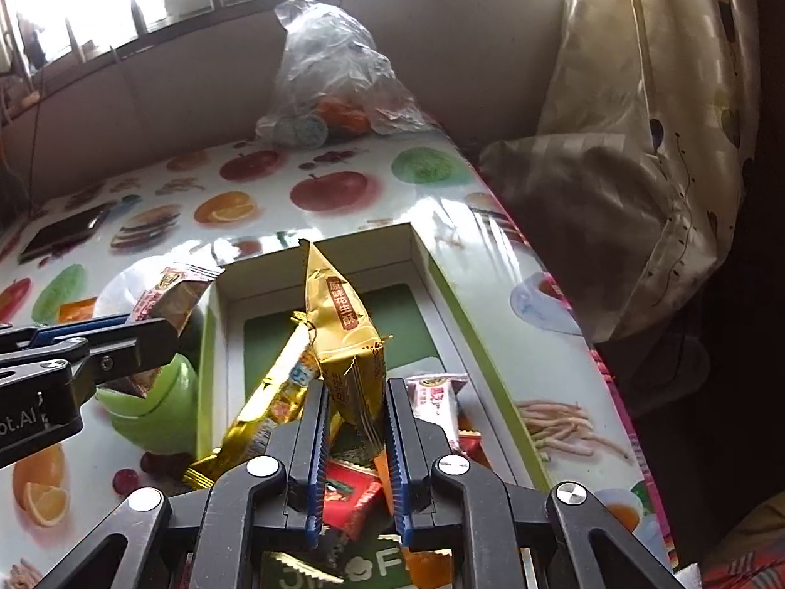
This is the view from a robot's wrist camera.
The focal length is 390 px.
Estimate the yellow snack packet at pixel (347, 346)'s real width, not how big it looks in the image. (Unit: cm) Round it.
2 cm or so.
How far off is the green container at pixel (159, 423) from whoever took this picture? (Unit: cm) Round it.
It's 17 cm away.
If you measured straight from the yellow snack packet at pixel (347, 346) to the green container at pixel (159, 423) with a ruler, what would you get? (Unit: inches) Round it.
Straight line: 5 in.
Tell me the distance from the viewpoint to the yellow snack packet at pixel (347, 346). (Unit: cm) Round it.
Estimated at 11 cm.
